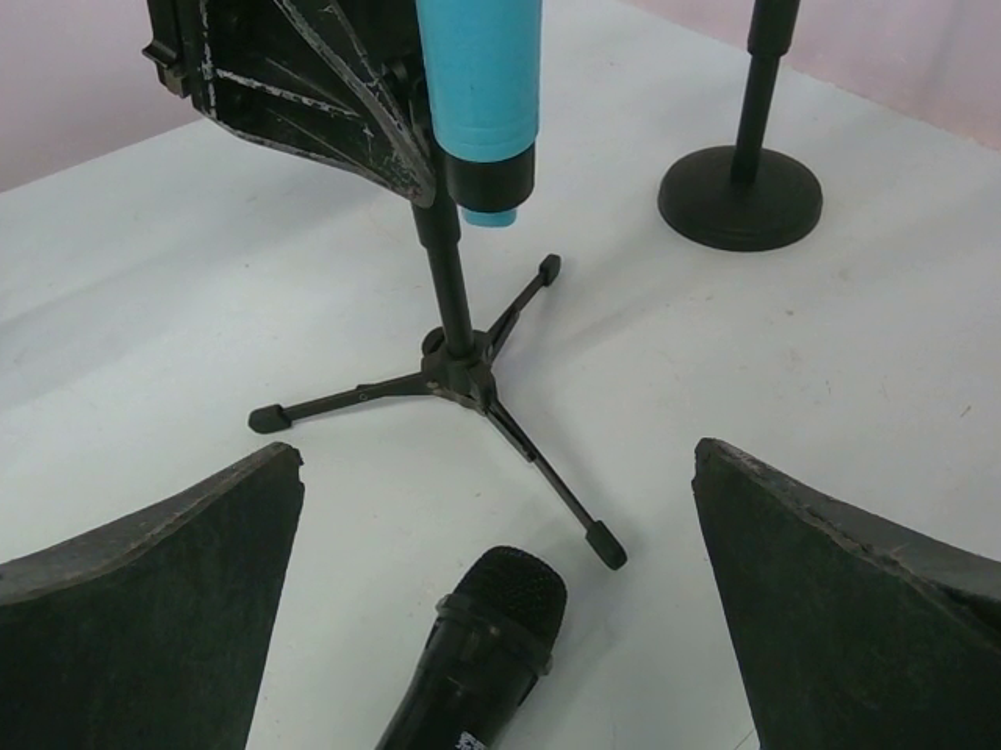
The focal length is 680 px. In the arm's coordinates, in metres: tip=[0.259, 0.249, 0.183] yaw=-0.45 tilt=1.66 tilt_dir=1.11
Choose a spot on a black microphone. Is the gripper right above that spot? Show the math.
Black microphone: pixel (485, 660)
Spot straight below the gripper: (532, 685)
Gap right in the image ≈ -0.016 m
Gap up in the image ≈ 0.004 m
Image right, in the arm's axes = (cos(yaw), sin(yaw)) = (cos(-0.45), sin(-0.45)) = (0.900, -0.435)
Image up, in the arm's axes = (-sin(yaw), cos(yaw)) = (0.435, 0.900)
Move = gap right × image right + gap up × image up = -0.016 × (0.900, -0.435) + 0.004 × (0.435, 0.900) = (-0.013, 0.011) m
Target = tip + move = (0.259, 0.249) + (-0.013, 0.011) = (0.246, 0.260) m
Distance to move = √((-0.013)² + 0.011²) = 0.017 m
Lined up (within 0.02 m)? 0.017 < 0.02, so yes
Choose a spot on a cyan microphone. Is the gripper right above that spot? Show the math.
Cyan microphone: pixel (480, 35)
Spot straight below the gripper: (532, 685)
Gap right in the image ≈ 0.001 m
Gap up in the image ≈ 0.085 m
Image right, in the arm's axes = (cos(yaw), sin(yaw)) = (cos(-0.45), sin(-0.45)) = (0.900, -0.435)
Image up, in the arm's axes = (-sin(yaw), cos(yaw)) = (0.435, 0.900)
Move = gap right × image right + gap up × image up = 0.001 × (0.900, -0.435) + 0.085 × (0.435, 0.900) = (0.038, 0.076) m
Target = tip + move = (0.259, 0.249) + (0.038, 0.076) = (0.297, 0.325) m
Distance to move = √(0.038² + 0.076²) = 0.085 m
Lined up (within 0.02 m)? 0.085 ≥ 0.02, so no
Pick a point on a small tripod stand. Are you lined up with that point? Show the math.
Small tripod stand: pixel (452, 375)
Spot straight below the gripper: (532, 685)
Gap right in the image ≈ -0.034 m
Gap up in the image ≈ 0.144 m
Image right, in the arm's axes = (cos(yaw), sin(yaw)) = (cos(-0.45), sin(-0.45)) = (0.900, -0.435)
Image up, in the arm's axes = (-sin(yaw), cos(yaw)) = (0.435, 0.900)
Move = gap right × image right + gap up × image up = -0.034 × (0.900, -0.435) + 0.144 × (0.435, 0.900) = (0.032, 0.144) m
Target = tip + move = (0.259, 0.249) + (0.032, 0.144) = (0.291, 0.393) m
Distance to move = √(0.032² + 0.144²) = 0.148 m
Lined up (within 0.02 m)? 0.148 ≥ 0.02, so no
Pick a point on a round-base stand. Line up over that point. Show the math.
Round-base stand: pixel (734, 217)
Spot straight below the gripper: (532, 685)
Gap right in the image ≈ 0.144 m
Gap up in the image ≈ 0.294 m
Image right, in the arm's axes = (cos(yaw), sin(yaw)) = (cos(-0.45), sin(-0.45)) = (0.900, -0.435)
Image up, in the arm's axes = (-sin(yaw), cos(yaw)) = (0.435, 0.900)
Move = gap right × image right + gap up × image up = 0.144 × (0.900, -0.435) + 0.294 × (0.435, 0.900) = (0.257, 0.202) m
Target = tip + move = (0.259, 0.249) + (0.257, 0.202) = (0.516, 0.451) m
Distance to move = √(0.257² + 0.202²) = 0.327 m
Already lined up (within 0.02 m)? 0.327 ≥ 0.02, so no
